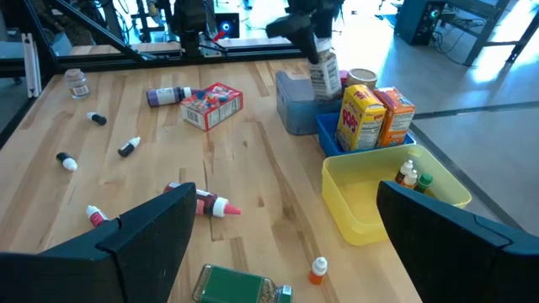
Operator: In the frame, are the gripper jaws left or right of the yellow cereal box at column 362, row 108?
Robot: left
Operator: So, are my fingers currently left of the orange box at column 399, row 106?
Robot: yes
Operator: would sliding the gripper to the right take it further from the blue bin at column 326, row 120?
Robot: no
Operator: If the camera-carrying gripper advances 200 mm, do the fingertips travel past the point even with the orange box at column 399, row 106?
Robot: no
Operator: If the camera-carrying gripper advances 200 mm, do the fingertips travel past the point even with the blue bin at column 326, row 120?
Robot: no
